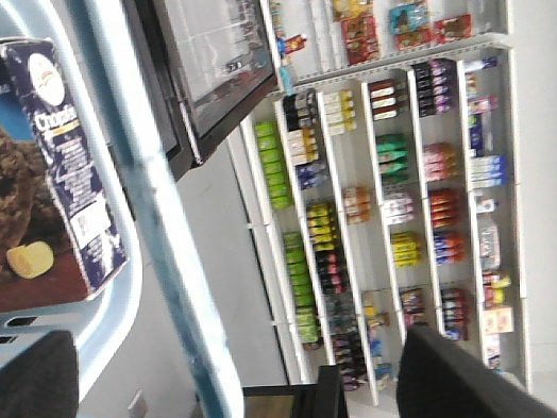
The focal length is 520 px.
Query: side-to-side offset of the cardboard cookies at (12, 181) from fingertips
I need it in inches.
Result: left by 4.1 in
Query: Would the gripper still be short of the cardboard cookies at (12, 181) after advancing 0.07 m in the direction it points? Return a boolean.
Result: true
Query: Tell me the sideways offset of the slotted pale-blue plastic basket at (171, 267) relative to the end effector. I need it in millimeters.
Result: left by 19 mm
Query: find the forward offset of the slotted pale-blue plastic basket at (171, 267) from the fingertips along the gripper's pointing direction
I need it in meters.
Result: around 0.031 m
